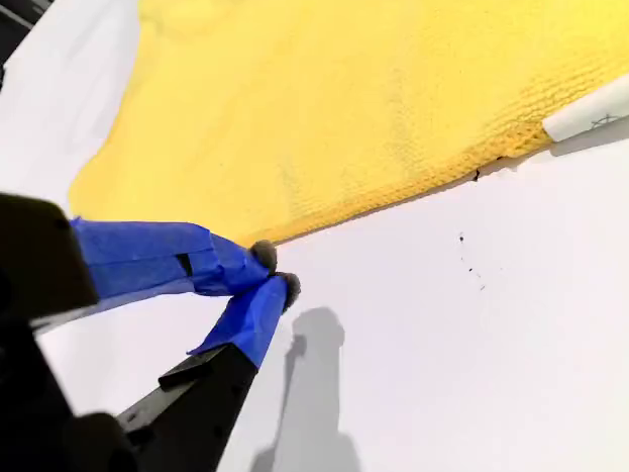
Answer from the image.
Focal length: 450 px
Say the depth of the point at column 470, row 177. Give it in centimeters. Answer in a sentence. It's 14.7 centimeters away.
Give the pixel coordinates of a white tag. column 588, row 108
